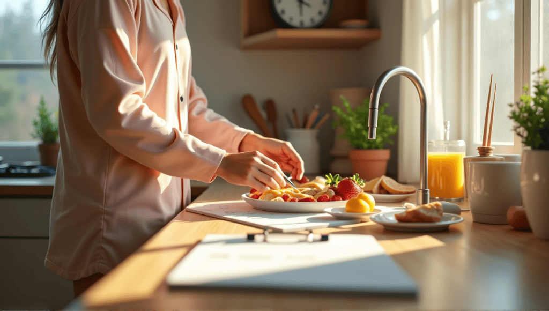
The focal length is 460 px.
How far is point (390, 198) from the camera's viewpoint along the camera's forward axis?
125 centimetres

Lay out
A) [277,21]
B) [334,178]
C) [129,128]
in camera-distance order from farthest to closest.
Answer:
[277,21] → [334,178] → [129,128]

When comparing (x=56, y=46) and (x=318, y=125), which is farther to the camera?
(x=318, y=125)

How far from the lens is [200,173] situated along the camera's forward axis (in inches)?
39.4

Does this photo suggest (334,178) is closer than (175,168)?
No

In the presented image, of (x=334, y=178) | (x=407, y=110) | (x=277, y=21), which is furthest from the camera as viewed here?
(x=277, y=21)

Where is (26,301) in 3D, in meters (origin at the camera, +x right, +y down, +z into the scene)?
(-0.96, 0.56, 1.77)

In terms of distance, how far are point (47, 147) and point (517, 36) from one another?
2086 millimetres

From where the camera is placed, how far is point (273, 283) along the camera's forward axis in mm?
508

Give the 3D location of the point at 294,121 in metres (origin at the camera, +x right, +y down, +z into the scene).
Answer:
(0.10, -0.17, 2.29)

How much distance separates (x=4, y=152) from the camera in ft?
7.99

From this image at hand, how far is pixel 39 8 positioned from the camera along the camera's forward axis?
8.23 feet

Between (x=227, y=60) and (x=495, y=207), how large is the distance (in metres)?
1.70

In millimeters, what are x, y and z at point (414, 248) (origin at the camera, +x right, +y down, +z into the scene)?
(218, 145, 711)

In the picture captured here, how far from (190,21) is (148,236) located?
154cm

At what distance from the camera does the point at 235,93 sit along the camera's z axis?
2.38 meters

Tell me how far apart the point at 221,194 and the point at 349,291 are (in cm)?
100

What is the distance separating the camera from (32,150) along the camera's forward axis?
95.8 inches

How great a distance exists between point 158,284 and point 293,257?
0.18m

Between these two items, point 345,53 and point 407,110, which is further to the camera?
point 345,53

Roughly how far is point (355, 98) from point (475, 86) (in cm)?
61

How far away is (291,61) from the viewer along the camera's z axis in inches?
93.6

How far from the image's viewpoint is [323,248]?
672 mm
